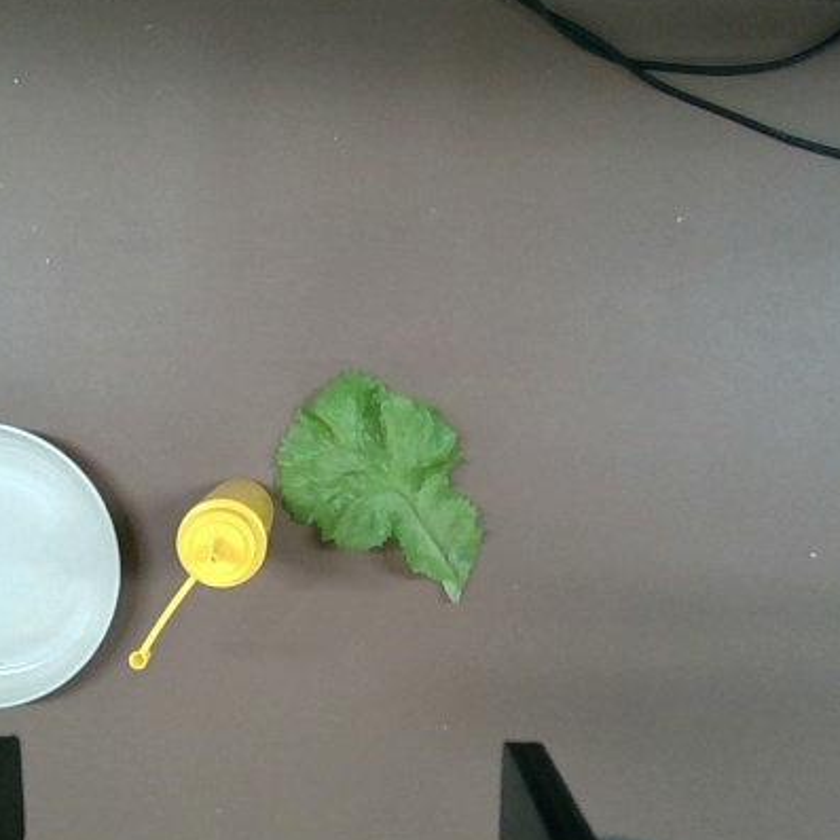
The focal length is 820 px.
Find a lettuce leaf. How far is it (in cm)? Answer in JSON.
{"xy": [367, 460], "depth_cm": 55.7}
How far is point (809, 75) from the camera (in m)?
0.544
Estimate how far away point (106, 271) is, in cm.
56.3
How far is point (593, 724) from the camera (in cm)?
58.0
